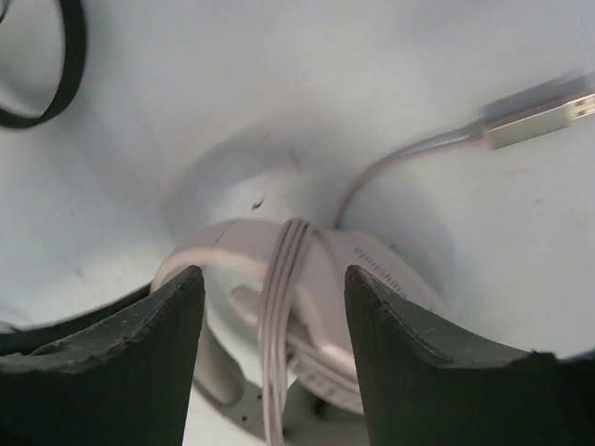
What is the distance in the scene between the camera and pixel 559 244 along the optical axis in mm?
228

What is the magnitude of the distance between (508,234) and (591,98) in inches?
3.12

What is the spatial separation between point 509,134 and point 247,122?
0.509ft

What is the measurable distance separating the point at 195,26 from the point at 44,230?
0.922 ft

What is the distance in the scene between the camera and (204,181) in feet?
0.982

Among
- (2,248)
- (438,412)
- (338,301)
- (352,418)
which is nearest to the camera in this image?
(438,412)

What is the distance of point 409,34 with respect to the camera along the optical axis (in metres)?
0.214

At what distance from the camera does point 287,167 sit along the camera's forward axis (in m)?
0.270

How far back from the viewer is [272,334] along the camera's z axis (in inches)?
7.51

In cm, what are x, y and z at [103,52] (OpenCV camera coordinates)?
(-14.4, -12.7, 28.7)

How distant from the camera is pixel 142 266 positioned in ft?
1.191

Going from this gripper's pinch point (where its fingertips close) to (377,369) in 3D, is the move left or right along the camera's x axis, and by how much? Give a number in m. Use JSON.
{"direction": "right", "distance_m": 0.029}

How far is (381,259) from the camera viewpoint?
24.0 cm

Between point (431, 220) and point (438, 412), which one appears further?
point (431, 220)

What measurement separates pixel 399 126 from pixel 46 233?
14.45 inches

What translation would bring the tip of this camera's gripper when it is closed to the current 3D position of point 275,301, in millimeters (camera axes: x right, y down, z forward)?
(-1, 20, 44)

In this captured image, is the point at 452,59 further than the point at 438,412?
Yes

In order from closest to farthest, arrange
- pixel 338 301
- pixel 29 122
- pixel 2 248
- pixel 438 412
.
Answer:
pixel 438 412 → pixel 338 301 → pixel 29 122 → pixel 2 248

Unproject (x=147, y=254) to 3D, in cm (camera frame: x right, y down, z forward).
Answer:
(-13.6, 2.8, 35.5)

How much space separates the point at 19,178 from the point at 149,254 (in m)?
0.163

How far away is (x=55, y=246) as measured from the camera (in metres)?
0.403

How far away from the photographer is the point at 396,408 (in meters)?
0.086

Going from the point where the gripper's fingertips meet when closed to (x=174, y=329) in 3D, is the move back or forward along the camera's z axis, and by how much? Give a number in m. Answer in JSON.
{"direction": "back", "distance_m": 0.045}

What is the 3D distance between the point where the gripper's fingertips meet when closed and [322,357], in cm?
6.6

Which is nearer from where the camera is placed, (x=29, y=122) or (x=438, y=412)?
(x=438, y=412)

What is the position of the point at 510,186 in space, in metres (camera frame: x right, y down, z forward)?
(0.117, -0.020, 0.225)

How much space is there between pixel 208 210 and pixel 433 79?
7.16 inches
